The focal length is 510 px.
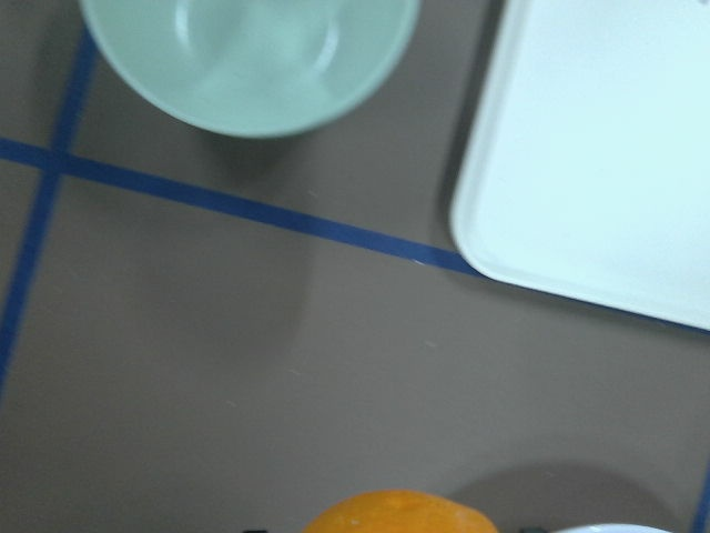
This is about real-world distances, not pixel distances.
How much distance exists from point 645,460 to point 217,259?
274 millimetres

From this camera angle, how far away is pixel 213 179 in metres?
0.266

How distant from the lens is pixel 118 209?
26.1 cm

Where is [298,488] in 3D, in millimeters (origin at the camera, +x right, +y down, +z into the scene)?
(-30, 119, 279)

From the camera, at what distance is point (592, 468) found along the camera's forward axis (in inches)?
11.86

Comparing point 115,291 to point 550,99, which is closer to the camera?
point 115,291

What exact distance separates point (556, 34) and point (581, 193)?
8.9 centimetres

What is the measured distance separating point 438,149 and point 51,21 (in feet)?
0.672

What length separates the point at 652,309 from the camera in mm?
297

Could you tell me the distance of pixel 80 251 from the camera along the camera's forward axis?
10.22 inches

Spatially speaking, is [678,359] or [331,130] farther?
[678,359]

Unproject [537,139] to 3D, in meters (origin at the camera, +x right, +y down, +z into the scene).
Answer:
(0.101, -0.071, 0.284)

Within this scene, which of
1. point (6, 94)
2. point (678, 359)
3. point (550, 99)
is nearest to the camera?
point (6, 94)

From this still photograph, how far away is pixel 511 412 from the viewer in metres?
0.293

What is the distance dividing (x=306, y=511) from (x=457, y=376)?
110 millimetres

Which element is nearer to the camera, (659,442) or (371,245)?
(371,245)

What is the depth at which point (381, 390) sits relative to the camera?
0.283m

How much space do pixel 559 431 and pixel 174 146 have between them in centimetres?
26.5

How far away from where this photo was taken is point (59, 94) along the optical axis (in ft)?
0.836

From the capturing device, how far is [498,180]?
282 mm

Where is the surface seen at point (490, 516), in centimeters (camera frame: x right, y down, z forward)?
(7.8, 14.2, 29.4)

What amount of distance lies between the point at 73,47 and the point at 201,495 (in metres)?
0.238

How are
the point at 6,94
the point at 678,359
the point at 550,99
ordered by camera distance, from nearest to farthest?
the point at 6,94, the point at 550,99, the point at 678,359
